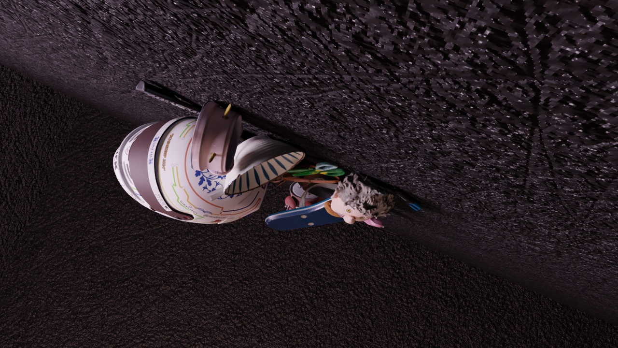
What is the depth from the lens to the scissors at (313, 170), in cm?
89.3
